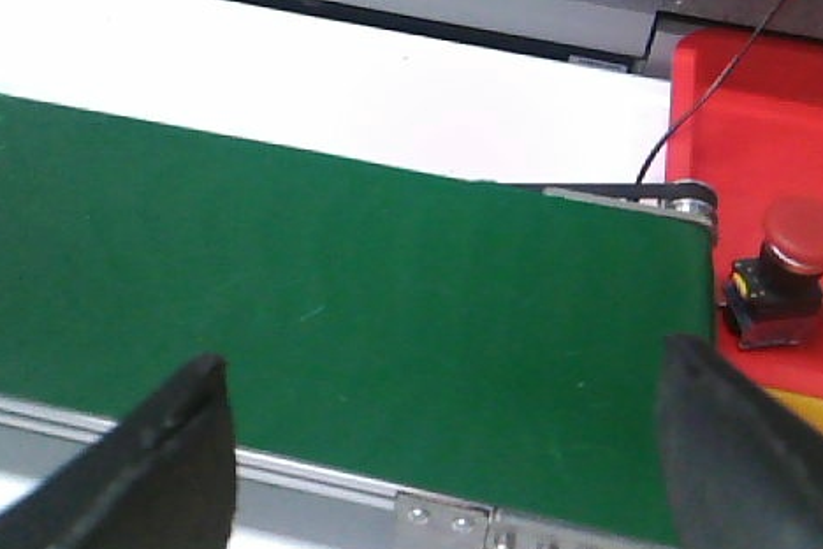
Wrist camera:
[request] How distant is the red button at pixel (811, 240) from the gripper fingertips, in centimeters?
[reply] about 30.5 centimeters
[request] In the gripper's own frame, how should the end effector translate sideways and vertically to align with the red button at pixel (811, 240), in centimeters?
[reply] 15.8 centimeters to the right, 8.8 centimeters down
